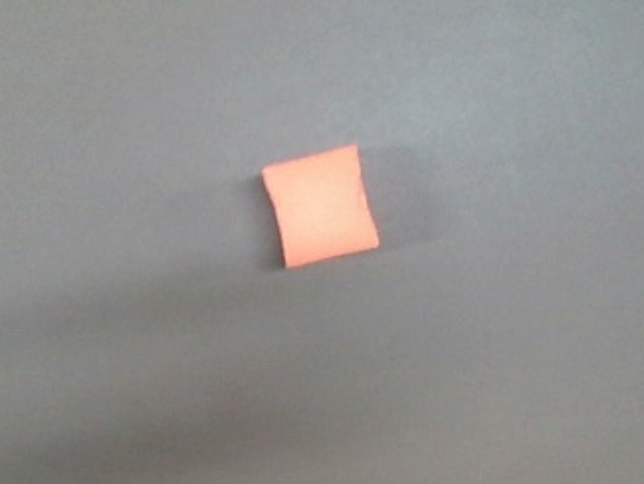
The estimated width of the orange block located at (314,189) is 0.057m.
